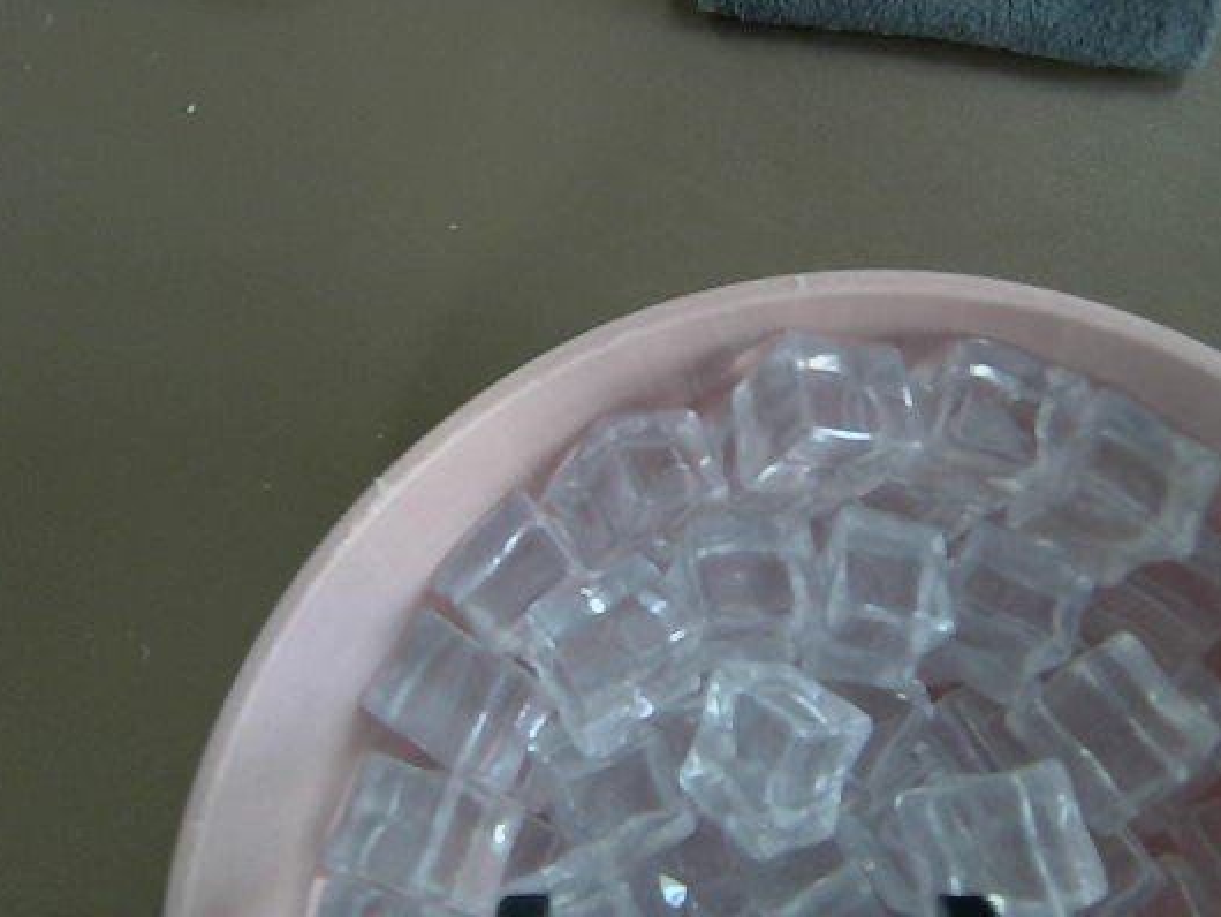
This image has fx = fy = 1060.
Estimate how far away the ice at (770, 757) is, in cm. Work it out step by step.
True size ~ 3.3 cm
Edge pixels: (740, 844), (801, 673)
Size in the image = sqrt((801 - 740)**2 + (844 - 673)**2) = 182 px
Depth = focal length * true size / size in the image = 1060 * 3.3 / 182 = 19.2 cm
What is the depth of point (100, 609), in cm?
25.5
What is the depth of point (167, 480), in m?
0.259
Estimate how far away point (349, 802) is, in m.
0.181
